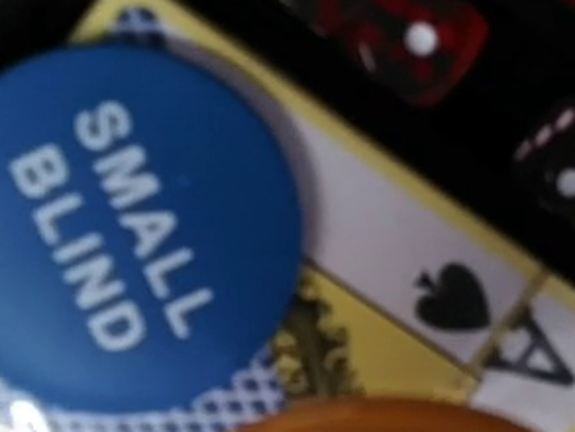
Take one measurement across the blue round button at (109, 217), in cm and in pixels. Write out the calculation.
Actual size ≈ 4.7 cm
Endpoints: (109, 46), (109, 411)
Size in the image = 411 − 46 = 365 px
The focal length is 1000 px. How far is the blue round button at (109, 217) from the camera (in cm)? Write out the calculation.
Distance from the camera = focal length × actual size / size in the image = 1000 × 4.7 / 365 = 12.9 cm
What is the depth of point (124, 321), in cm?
12.4
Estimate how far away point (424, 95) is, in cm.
13.3
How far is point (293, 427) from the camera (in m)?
0.082
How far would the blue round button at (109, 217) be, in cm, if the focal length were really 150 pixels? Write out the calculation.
Distance from the camera = focal length × actual size / size in the image = 150 × 4.7 / 365 = 1.9 cm
